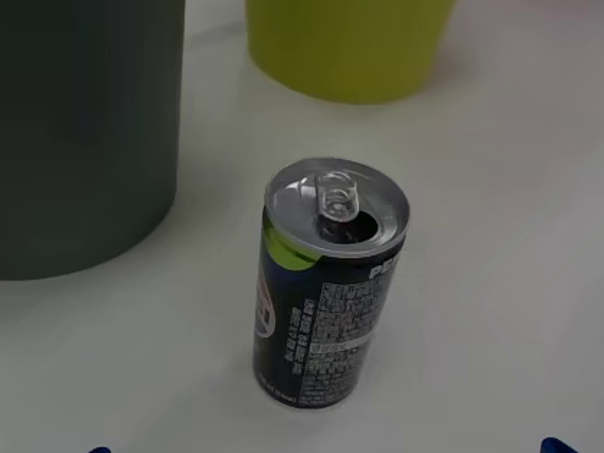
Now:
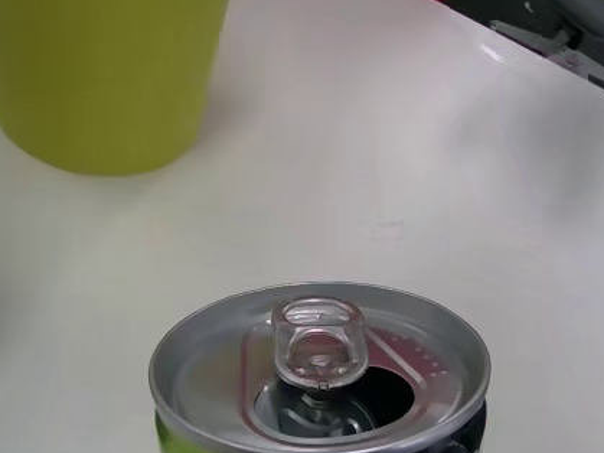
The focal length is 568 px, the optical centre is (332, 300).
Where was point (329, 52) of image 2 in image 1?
[568, 29]
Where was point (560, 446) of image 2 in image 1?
out of view
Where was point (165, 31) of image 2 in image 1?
out of view
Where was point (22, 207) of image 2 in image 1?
[270, 113]
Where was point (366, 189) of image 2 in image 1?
out of view
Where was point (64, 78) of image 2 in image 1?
out of view
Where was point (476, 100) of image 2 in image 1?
out of view
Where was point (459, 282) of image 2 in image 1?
out of view
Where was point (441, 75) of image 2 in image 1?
out of view
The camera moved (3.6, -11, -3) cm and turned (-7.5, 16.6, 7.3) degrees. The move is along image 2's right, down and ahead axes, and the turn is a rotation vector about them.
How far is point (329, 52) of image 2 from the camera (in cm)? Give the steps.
Match in image 1: (568, 29)
Lens distortion: small
Corrected for the turn = (568, 29) rotated by (7.5, -16.6, -7.3) degrees = (362, -65)
Shift in y = -65 − 52 = -117 px
Pixels from centre = -65 − 300 = -365 px
Depth = (focal length × move down − pixels from centre × move ahead) / shift = (568 × (-11) − (-365) × (-3)) / (-117) = (-6248 − 1095) / (-117) = -7343 / (-117) = 62.8 cm
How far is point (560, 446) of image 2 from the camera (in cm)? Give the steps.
Match in image 1: out of view, so can't triangulate
Estimated depth ≈ 40.5 cm
